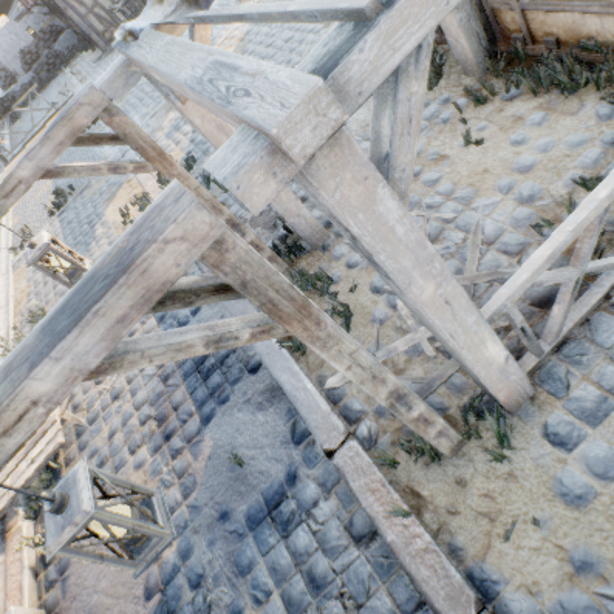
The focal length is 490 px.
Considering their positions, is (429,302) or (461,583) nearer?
(429,302)

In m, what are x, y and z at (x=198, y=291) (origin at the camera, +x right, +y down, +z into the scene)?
(-0.47, -0.07, 2.11)

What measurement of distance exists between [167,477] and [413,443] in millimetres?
2712

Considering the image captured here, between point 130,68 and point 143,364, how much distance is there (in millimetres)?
2817

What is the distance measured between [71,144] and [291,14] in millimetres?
2680

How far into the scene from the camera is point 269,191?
186 centimetres

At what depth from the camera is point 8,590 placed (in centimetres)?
567

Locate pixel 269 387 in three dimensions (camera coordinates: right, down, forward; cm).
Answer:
(-40, 79, 521)

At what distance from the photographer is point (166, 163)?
172 inches

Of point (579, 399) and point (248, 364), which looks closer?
point (579, 399)

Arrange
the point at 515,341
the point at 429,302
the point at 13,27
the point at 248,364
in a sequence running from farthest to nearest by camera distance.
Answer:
the point at 13,27, the point at 248,364, the point at 515,341, the point at 429,302

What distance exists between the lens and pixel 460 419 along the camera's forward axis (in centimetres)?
404

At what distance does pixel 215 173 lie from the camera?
6.02 ft

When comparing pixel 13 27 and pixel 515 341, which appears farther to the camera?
pixel 13 27

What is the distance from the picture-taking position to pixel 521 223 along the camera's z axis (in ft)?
14.8

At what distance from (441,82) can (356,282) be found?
2.86 metres

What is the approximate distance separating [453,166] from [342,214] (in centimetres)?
360

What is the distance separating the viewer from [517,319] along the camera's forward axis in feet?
11.3

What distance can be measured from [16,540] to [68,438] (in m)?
1.24

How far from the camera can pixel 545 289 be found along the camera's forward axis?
163 inches

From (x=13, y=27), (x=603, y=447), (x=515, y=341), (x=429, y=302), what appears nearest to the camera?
(x=429, y=302)

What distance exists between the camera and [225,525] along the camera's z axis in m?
4.74

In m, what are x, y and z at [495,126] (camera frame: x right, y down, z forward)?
(1.96, -1.92, 5.19)
